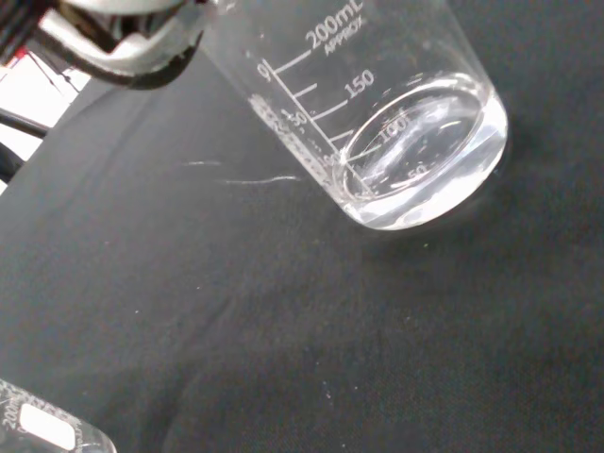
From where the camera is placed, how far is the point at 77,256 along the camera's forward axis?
14.76 inches

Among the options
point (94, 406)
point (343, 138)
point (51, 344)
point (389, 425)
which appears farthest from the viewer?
point (51, 344)

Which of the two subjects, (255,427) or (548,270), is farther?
(255,427)

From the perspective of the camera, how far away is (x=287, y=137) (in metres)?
0.187

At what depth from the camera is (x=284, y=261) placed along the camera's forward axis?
0.228 meters

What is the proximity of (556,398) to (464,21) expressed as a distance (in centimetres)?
18.8

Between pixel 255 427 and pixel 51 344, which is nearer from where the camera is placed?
pixel 255 427

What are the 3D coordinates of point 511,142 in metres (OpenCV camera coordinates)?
(0.069, -0.028, 0.193)

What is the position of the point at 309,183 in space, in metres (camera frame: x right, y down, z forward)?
(0.002, -0.020, 0.255)

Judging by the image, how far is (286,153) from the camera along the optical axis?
0.288m

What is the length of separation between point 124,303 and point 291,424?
0.148 metres

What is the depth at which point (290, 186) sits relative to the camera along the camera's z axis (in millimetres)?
264

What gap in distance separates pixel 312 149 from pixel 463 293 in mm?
65

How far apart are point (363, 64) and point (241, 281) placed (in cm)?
11.0

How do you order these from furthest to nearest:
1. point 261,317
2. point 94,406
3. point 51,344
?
point 51,344
point 94,406
point 261,317

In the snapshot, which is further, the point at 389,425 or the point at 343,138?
the point at 343,138

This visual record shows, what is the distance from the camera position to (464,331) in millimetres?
156

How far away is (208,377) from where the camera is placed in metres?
0.211

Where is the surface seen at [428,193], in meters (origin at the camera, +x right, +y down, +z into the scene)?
(0.040, -0.011, 0.188)

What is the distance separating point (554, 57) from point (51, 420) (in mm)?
212

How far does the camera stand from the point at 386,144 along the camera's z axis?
0.179 metres

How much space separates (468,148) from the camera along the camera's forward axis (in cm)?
18.6

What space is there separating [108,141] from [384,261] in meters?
0.389
